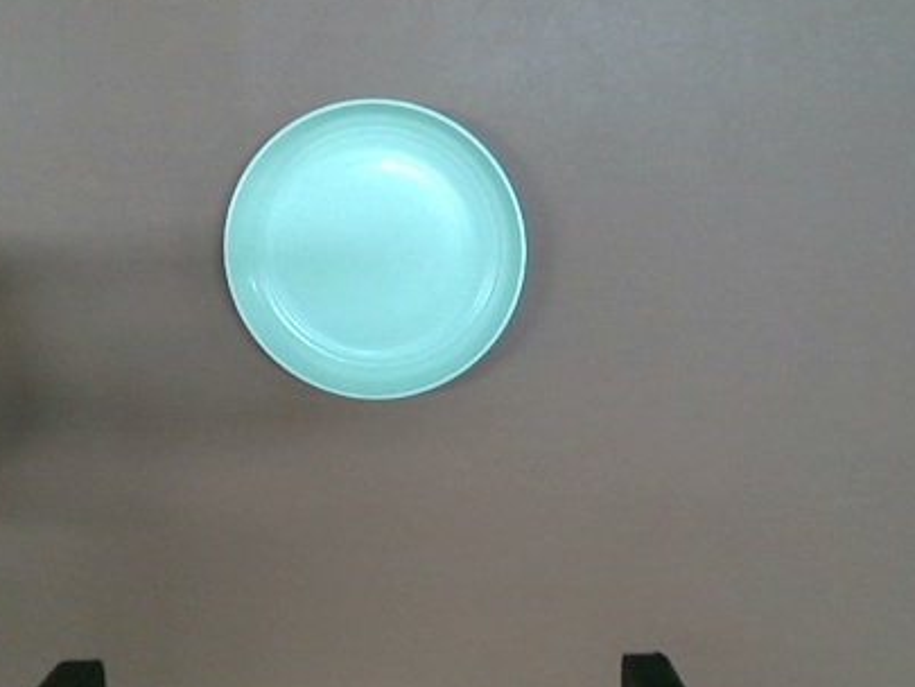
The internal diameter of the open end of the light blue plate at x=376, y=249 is 18.3 centimetres.
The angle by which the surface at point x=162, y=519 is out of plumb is 90°.
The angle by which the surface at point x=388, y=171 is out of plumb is 88°.
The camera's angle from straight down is 14°.
